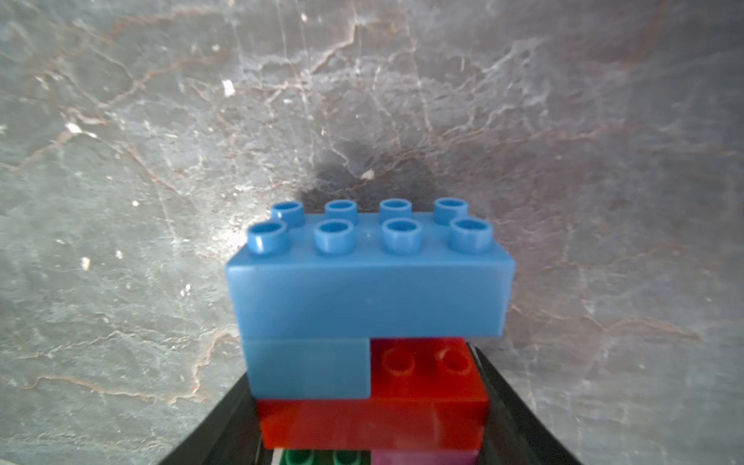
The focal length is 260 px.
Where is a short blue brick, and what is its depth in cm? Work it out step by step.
Position in the image: (295, 369)
Endpoints: (247, 369), (370, 368)
Apparent size = sqrt((370 - 247)**2 + (369 - 368)**2) = 123 px
Real size ~ 3.1 cm
Distance from the camera = focal length * real size / apparent size = 260 * 3.1 / 123 = 6.6 cm
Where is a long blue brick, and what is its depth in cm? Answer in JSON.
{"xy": [280, 279], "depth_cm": 5.7}
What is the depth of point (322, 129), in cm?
8.5
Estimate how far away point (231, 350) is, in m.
0.119
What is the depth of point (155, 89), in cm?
8.8
